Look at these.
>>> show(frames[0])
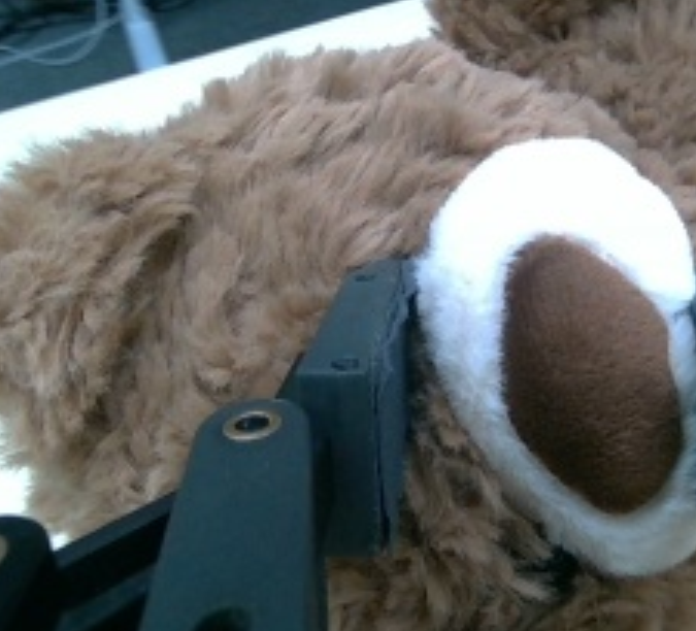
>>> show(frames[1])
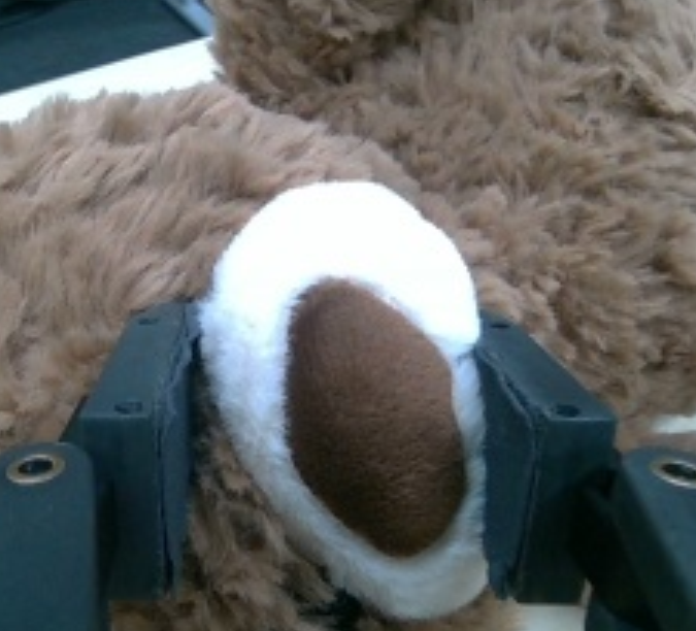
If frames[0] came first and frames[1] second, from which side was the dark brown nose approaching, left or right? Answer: right
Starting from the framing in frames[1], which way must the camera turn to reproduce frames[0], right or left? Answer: left
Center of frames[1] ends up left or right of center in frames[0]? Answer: right
